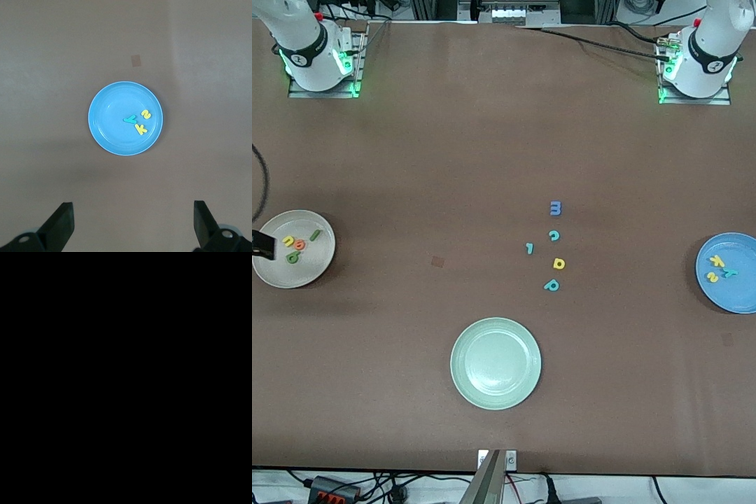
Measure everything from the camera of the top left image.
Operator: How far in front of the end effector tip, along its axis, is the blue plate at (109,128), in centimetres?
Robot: 40.1cm
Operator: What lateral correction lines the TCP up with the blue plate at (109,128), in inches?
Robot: 3.7in to the left
